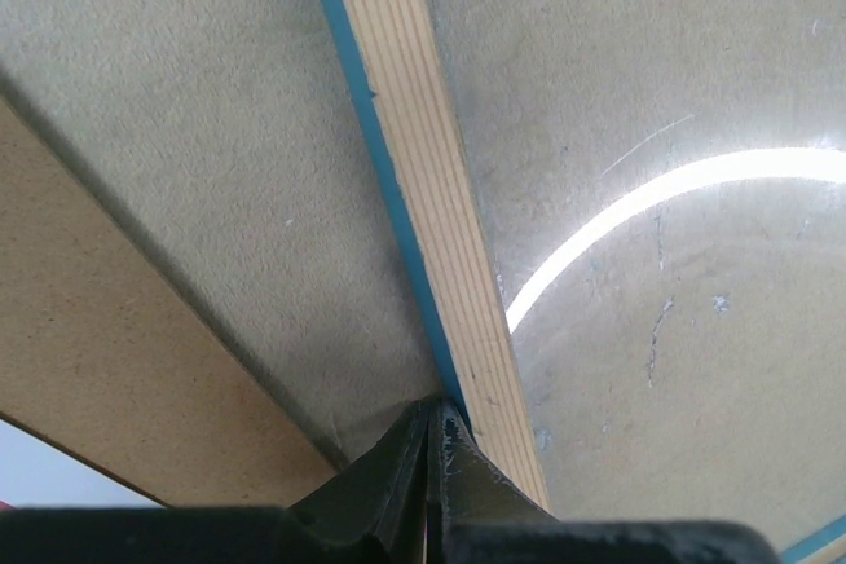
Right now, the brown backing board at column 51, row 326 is 0.086 m from the gripper tips.
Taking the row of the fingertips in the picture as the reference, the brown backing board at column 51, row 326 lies above it.
